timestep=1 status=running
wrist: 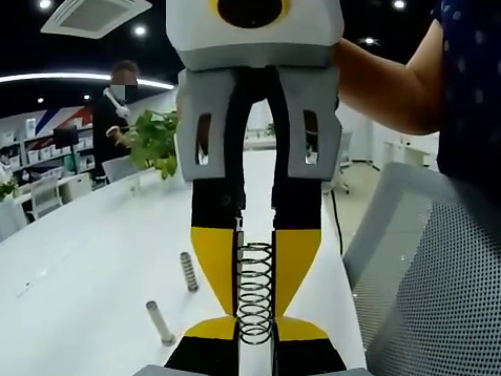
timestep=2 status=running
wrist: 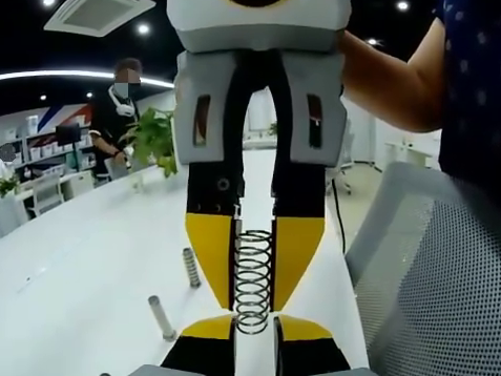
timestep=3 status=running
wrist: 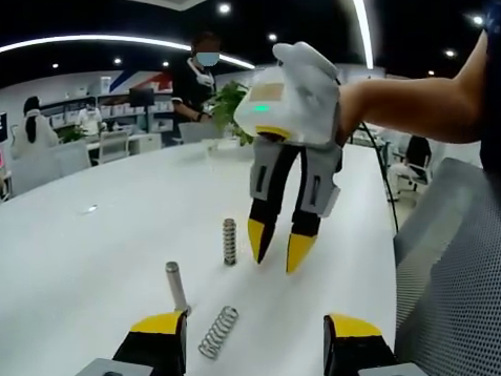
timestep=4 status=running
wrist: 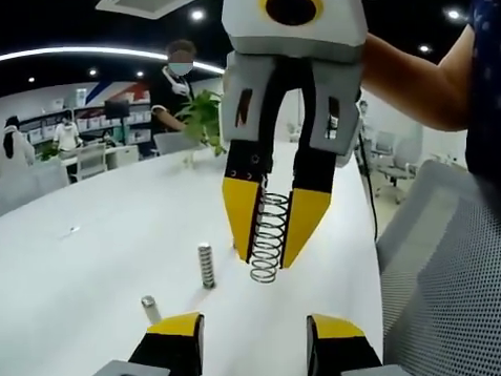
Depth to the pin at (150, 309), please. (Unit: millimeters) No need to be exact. 141 mm
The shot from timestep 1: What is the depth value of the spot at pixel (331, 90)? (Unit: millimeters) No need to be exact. 101 mm
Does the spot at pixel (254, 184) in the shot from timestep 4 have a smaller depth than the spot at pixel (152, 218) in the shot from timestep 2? Yes
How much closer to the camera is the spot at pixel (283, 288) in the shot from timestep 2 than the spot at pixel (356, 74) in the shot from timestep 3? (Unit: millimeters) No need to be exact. 4001 mm
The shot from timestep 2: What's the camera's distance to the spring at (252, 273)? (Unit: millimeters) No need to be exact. 96 mm
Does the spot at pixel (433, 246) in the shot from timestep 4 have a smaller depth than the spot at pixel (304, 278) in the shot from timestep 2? Yes
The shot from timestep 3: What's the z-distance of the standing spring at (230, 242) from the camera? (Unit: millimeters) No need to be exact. 248 mm
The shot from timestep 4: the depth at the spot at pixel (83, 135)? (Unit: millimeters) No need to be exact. 3396 mm
